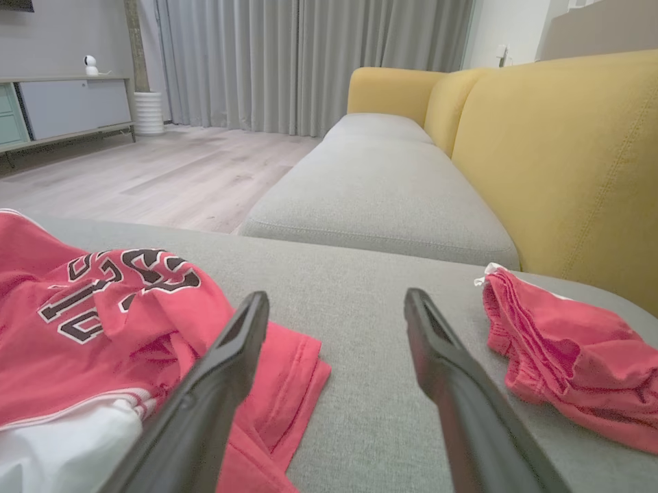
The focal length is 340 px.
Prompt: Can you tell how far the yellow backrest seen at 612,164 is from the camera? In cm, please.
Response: 48.6

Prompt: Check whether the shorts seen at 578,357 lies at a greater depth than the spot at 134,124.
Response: No

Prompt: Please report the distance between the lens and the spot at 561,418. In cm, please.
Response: 23.4

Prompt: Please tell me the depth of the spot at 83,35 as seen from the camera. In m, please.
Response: 2.593

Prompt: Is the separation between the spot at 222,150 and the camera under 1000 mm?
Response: No

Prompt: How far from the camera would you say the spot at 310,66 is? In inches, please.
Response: 137.8

